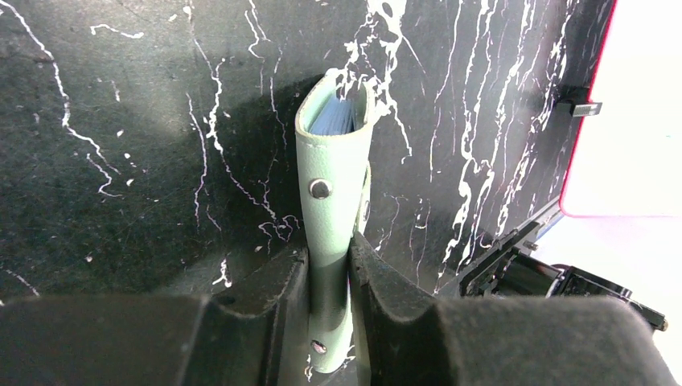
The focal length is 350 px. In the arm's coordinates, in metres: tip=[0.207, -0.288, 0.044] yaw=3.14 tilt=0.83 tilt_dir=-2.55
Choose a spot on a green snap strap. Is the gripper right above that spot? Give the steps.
Green snap strap: pixel (332, 156)
Spot straight below the gripper: (287, 212)
Error right in the picture: about -0.023 m, ignoring height (the point only appears right of the landing spot because of the viewpoint)
Error up in the picture: about 0.049 m
Picture right, in the arm's axes = (cos(yaw), sin(yaw)) = (cos(3.14), sin(3.14)) = (-1.000, 0.002)
Picture up, in the arm's axes = (-sin(yaw), cos(yaw)) = (-0.002, -1.000)
Move = error right * picture right + error up * picture up = -0.023 * (-1.000, 0.002) + 0.049 * (-0.002, -1.000) = (0.023, -0.049) m
Goal = tip + move = (0.207, -0.288) + (0.023, -0.049) = (0.230, -0.337) m
Length of the move = sqrt(0.023^2 + (-0.049)^2) = 0.054 m
Lined up (within 0.02 m)? 0.054 >= 0.02, so no
